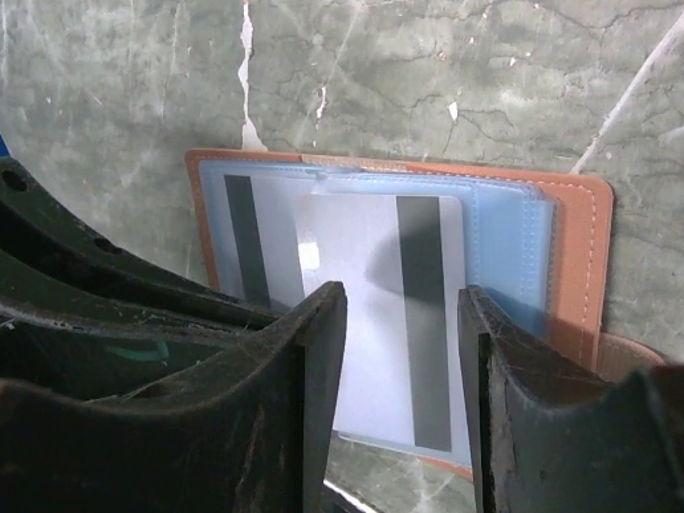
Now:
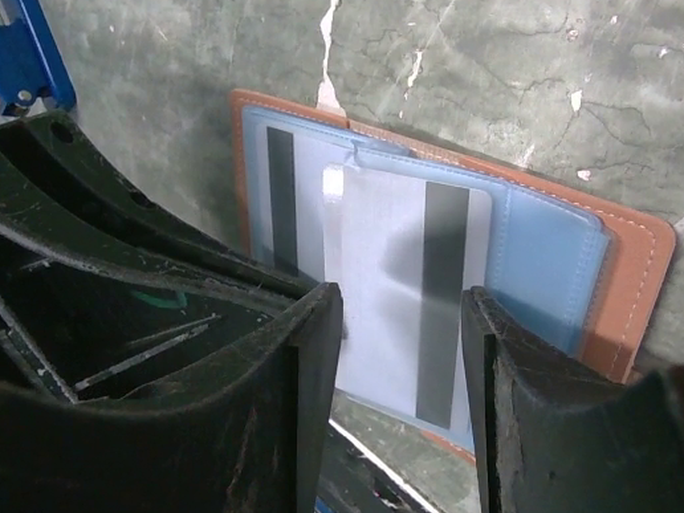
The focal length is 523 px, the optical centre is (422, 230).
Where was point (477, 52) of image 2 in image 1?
[370, 80]
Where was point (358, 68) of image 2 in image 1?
[274, 107]
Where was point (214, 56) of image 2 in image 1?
[146, 113]
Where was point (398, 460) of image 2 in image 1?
[352, 480]
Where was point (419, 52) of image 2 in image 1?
[323, 87]
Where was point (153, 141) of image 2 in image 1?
[94, 202]
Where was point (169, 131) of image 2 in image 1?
[109, 190]
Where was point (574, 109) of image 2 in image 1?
[453, 118]
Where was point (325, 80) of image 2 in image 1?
[247, 122]
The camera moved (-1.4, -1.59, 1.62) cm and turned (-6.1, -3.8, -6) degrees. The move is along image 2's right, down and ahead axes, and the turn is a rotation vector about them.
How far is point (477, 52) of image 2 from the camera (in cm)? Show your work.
In image 1: (370, 80)
Lens distortion: small
Corrected for the turn = (370, 80) rotated by (6.1, 3.8, 6) degrees = (423, 15)
Disparity in x = 423 - 477 = -54 px
Pixels from centre = 423 - 422 = 1 px
Depth = (focal length * move right - pixels from centre * move ahead) / disparity = (523 * (-1.4) - 1 * 1.62) / (-54) = (-732.2 - 1.62) / (-54) = -733.82 / (-54) = 13.6 cm
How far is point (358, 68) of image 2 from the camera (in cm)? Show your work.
In image 1: (274, 107)
Lens distortion: small
Corrected for the turn = (274, 107) rotated by (6.1, 3.8, 6) degrees = (323, 36)
Disparity in x = 323 - 358 = -35 px
Pixels from centre = 323 - 422 = -99 px
Depth = (focal length * move right - pixels from centre * move ahead) / disparity = (523 * (-1.4) - (-99) * 1.62) / (-35) = (-732.2 - (-160.38)) / (-35) = -571.82 / (-35) = 16.3 cm
